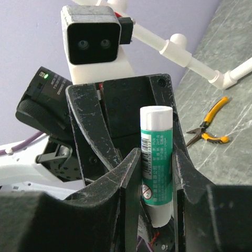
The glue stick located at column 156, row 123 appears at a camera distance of 129 millimetres.
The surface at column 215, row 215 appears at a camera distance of 30 millimetres.
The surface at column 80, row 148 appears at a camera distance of 192 millimetres.
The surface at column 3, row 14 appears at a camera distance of 664 millimetres.
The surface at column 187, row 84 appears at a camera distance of 711 millimetres.
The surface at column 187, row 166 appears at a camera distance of 105 millimetres.
